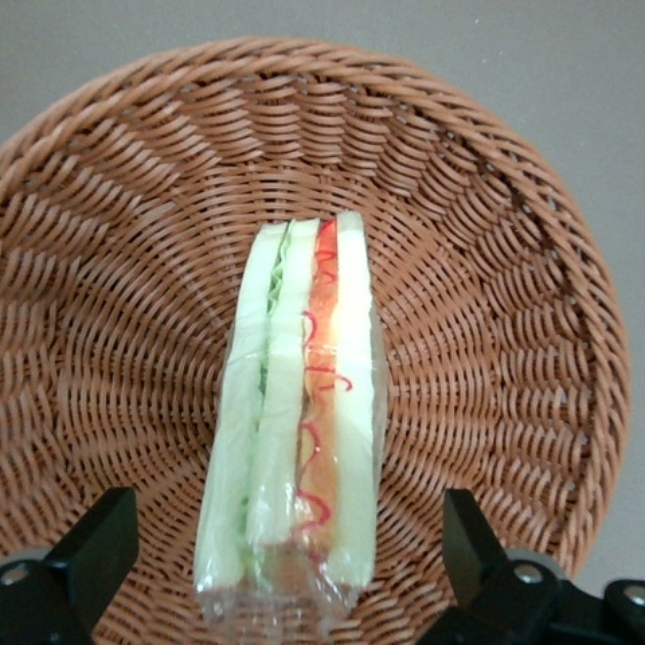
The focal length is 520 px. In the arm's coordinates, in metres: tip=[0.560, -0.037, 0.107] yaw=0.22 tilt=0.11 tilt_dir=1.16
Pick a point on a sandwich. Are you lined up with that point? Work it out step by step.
Sandwich: pixel (296, 417)
Where the gripper would land: (294, 496)
Gap right in the image ≈ 0.001 m
Gap up in the image ≈ 0.026 m
Image right, in the arm's axes = (cos(yaw), sin(yaw)) = (cos(0.22), sin(0.22)) = (0.976, 0.218)
Image up, in the arm's axes = (-sin(yaw), cos(yaw)) = (-0.218, 0.976)
Move = gap right × image right + gap up × image up = 0.001 × (0.976, 0.218) + 0.026 × (-0.218, 0.976) = (-0.005, 0.026) m
Target = tip + move = (0.560, -0.037) + (-0.005, 0.026) = (0.555, -0.011) m
Length of the move = √((-0.005)² + 0.026²) = 0.026 m
Lined up (within 0.02 m)? 0.026 ≥ 0.02, so no
